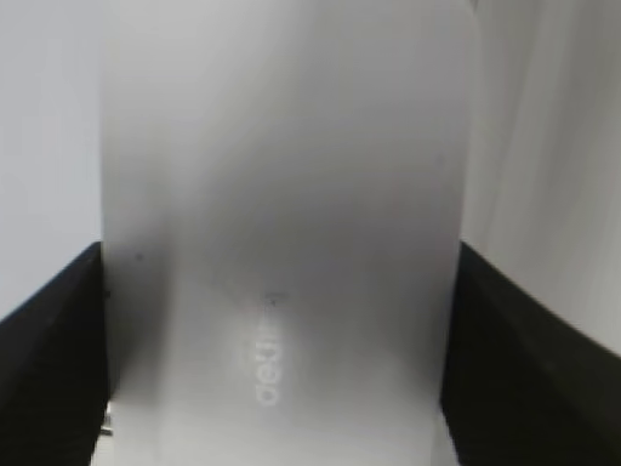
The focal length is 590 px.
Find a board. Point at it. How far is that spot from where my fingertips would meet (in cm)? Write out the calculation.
Where the fingertips would meet: pixel (272, 277), depth ≈ 12.1 cm
Board: pixel (288, 90), depth ≈ 9.4 cm
Forward = object depth - fingertip depth = 9.4 - 12.1 = -2.7 cm
Right of the fingertips ≈ 0.3 cm
Down from the fingertips ≈ -3.5 cm
Distance = √(forward² + right² + down²) = √((-2.7)² + 0.3² + (-3.5)²) = 4.4 cm
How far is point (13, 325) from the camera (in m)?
0.086
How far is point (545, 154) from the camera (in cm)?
19.0
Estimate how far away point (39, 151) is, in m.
0.201
